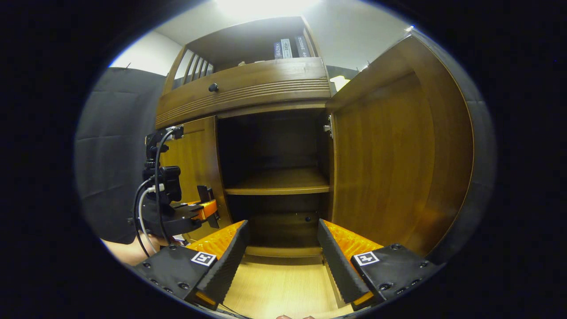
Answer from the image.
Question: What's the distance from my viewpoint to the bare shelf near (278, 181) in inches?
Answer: 16.9 inches

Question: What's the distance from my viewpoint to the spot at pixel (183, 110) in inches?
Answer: 12.2 inches

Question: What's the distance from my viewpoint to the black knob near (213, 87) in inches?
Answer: 11.1 inches

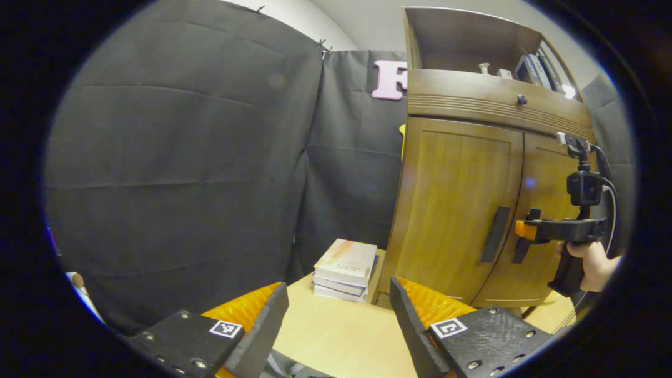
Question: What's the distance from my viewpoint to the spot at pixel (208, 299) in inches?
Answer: 32.0 inches

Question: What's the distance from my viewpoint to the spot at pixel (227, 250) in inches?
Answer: 36.9 inches

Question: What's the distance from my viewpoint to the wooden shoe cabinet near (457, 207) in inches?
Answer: 16.3 inches

